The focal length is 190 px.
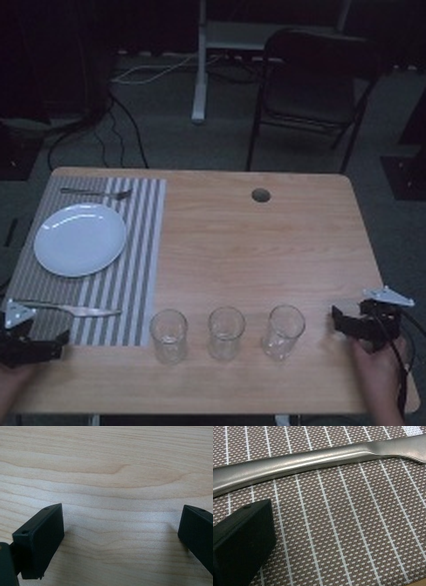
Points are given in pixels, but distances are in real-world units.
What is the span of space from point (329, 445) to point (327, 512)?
0.152 ft

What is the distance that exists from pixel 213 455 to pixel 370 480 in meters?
0.100

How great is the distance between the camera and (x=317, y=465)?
113mm

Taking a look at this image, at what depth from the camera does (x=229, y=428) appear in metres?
0.139

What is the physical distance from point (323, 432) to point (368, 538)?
0.077 meters

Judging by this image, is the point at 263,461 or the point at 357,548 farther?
the point at 263,461

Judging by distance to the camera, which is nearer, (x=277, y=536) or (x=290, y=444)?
(x=277, y=536)

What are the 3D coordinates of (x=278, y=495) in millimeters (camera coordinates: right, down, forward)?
(-22, -6, 112)

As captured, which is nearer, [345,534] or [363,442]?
[345,534]

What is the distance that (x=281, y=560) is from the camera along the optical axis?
0.097 meters

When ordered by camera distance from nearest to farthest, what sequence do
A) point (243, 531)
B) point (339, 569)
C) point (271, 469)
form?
point (243, 531)
point (339, 569)
point (271, 469)

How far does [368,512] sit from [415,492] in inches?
1.18

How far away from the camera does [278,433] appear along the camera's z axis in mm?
132

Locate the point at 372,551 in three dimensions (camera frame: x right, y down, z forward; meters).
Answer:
(0.026, 0.023, 0.092)

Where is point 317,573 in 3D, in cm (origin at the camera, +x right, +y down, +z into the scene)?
(-0.1, 3.2, 9.2)

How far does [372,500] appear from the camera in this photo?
4.03 inches

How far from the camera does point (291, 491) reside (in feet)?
0.368

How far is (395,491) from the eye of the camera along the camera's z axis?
4.05 inches

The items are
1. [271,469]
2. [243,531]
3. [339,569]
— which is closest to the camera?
[243,531]

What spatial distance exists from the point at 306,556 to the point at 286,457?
59 mm

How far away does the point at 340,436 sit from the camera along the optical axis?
0.124m

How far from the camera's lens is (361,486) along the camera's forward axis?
0.107 metres
